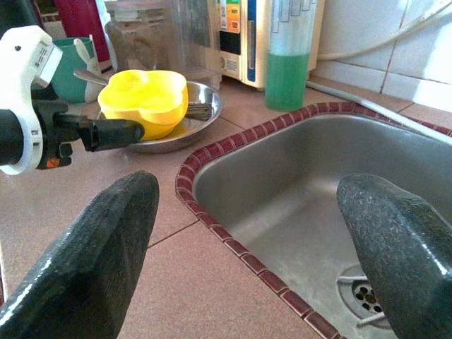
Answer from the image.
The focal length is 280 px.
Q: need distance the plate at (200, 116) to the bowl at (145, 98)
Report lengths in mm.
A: roughly 71 millimetres
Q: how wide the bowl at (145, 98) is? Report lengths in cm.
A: roughly 10.0 centimetres
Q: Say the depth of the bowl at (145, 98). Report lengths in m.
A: roughly 0.347 metres
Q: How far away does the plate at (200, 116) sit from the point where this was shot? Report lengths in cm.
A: roughly 35.8 centimetres
